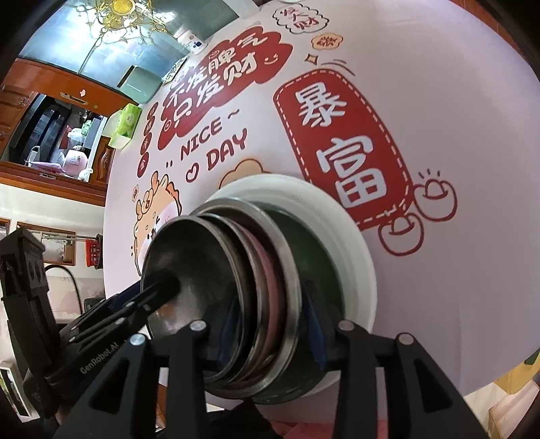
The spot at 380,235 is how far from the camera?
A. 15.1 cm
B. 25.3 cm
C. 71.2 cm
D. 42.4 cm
A
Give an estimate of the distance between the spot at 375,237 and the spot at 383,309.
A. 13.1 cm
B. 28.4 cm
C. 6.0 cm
C
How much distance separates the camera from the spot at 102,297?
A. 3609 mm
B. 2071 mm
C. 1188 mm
C
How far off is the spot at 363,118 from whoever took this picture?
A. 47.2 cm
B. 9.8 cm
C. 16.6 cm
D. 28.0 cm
C
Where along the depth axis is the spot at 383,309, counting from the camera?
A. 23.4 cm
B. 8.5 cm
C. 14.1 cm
C
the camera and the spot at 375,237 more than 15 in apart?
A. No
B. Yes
A
